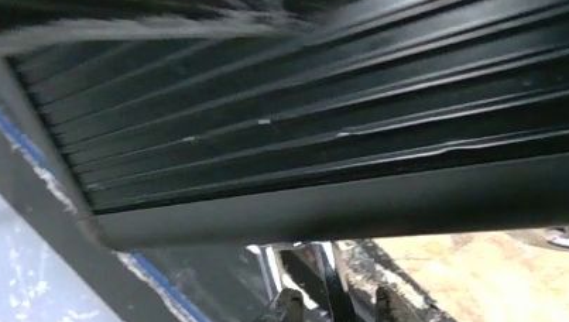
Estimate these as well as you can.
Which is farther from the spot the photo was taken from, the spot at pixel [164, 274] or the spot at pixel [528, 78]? spot at pixel [164, 274]
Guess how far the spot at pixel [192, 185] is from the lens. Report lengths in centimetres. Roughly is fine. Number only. 13
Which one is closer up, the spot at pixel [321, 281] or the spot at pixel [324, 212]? spot at pixel [324, 212]
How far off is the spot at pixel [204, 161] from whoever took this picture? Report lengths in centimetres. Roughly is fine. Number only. 12
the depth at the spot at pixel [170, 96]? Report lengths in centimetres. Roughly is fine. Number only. 12
